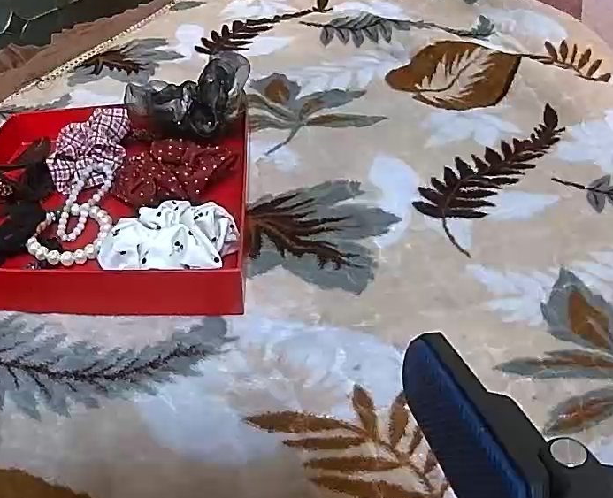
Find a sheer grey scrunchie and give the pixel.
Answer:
(196, 92)

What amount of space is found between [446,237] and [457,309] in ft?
0.22

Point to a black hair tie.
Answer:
(11, 238)

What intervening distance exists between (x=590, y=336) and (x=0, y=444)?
348 millimetres

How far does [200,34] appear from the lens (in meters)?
0.66

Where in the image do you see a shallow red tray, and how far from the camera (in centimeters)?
(64, 292), 30.1 centimeters

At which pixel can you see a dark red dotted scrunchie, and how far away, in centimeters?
(174, 167), 39.4 centimeters

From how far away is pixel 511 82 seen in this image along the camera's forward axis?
20.34 inches

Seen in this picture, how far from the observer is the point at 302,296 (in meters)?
0.33

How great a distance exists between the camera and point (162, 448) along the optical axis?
250 millimetres

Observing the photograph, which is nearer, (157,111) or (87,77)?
(157,111)

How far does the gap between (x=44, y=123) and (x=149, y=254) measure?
0.27m

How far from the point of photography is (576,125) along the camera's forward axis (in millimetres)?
487

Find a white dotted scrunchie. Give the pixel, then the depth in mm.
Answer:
[170,236], 297 mm

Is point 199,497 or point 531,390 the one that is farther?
point 531,390

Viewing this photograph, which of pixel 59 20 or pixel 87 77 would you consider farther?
pixel 59 20

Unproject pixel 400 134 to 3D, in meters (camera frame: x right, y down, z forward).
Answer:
(0.087, -0.100, 0.481)

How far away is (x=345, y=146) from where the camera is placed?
47.0 cm

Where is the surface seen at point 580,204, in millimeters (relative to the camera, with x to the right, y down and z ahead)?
(226, -29, 404)

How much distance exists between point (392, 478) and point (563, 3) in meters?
0.61

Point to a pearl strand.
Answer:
(72,220)

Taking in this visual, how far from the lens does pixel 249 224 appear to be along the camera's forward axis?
0.39 metres

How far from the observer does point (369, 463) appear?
9.62 inches
